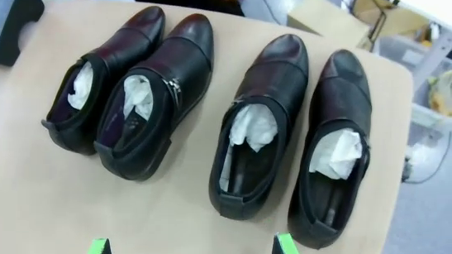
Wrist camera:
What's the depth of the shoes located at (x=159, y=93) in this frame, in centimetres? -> Roughly 34.4 cm.
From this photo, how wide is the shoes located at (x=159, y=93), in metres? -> Roughly 0.097 m.
